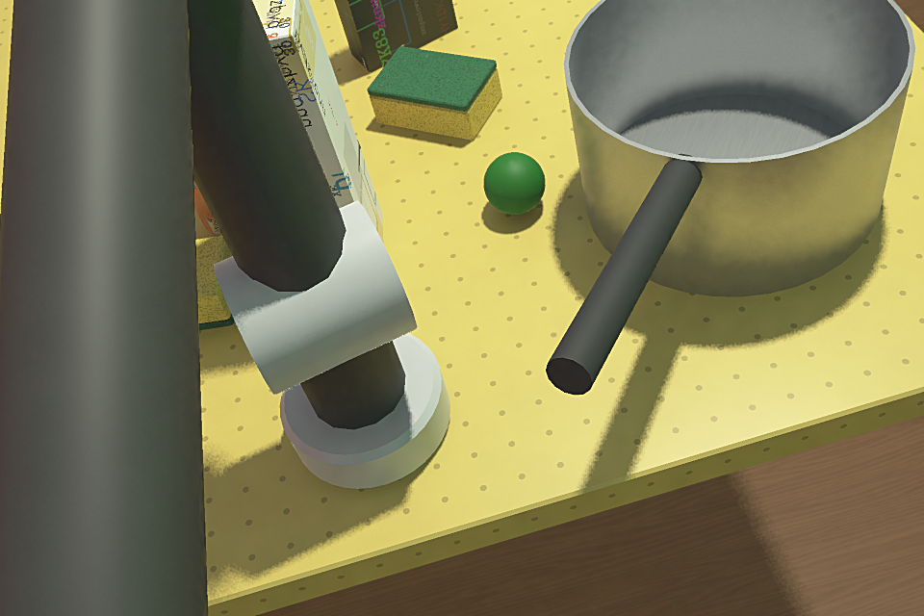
Which is at a greater distance from the camera, the sponge at (435, 91) or the spot at (272, 318)? -> the sponge at (435, 91)
I want to know how far the ball at (514, 183) is from the camera. -> Roughly 663 millimetres.
which one closer to camera, the spot at (198, 287) or the spot at (395, 66)? -> The spot at (198, 287) sits closer.
